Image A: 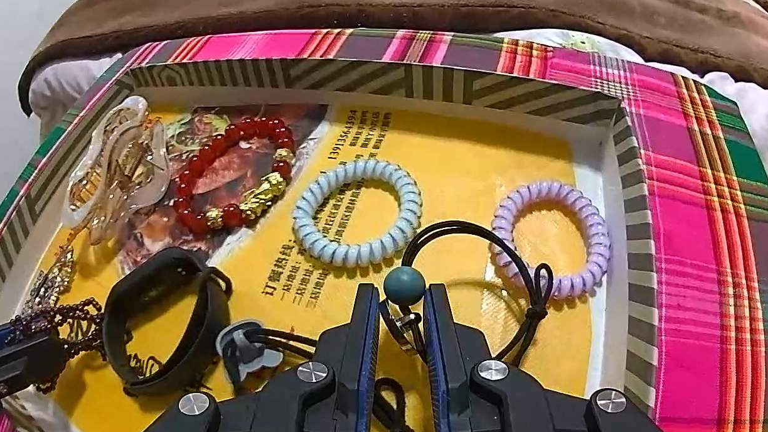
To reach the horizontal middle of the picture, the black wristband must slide right.
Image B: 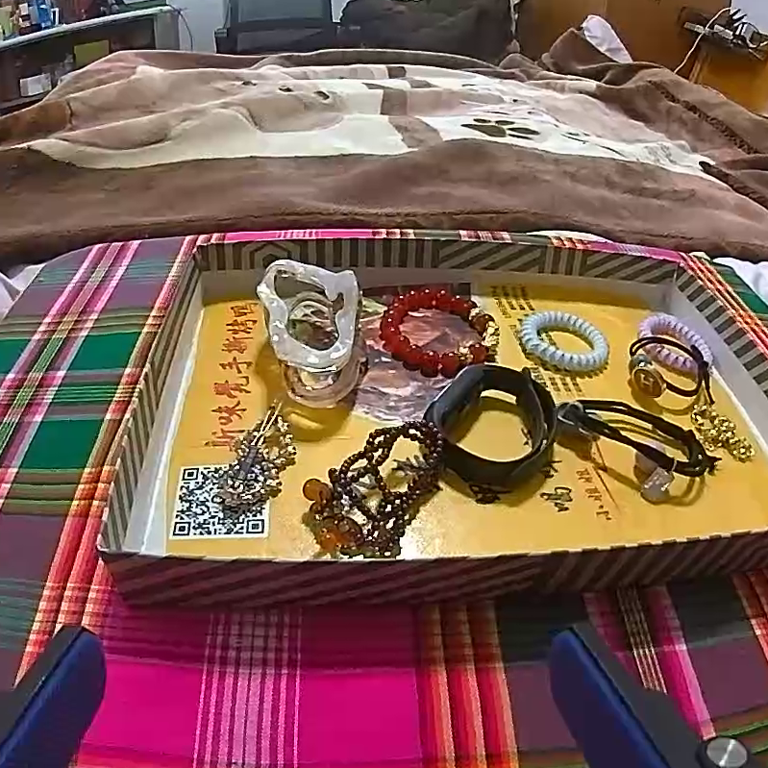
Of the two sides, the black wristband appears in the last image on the right.
